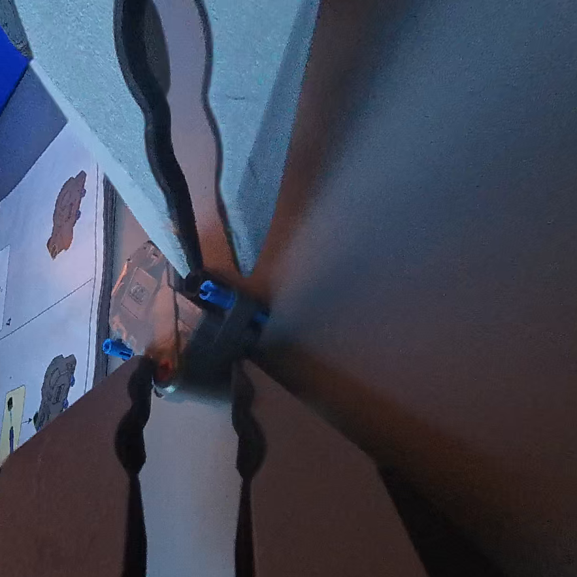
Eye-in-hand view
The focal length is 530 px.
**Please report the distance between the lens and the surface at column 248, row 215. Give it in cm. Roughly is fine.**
It's about 14 centimetres away.

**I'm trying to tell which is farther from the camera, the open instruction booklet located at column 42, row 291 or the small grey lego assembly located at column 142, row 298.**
The open instruction booklet is the farther one.

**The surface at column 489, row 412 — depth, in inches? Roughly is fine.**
Maybe 4 inches.

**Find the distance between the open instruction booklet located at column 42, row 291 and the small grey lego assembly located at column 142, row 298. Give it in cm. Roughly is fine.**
They're about 12 centimetres apart.

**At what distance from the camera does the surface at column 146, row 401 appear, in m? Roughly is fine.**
I'd estimate 0.12 metres.

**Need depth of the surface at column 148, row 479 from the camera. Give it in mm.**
Its depth is about 164 millimetres.

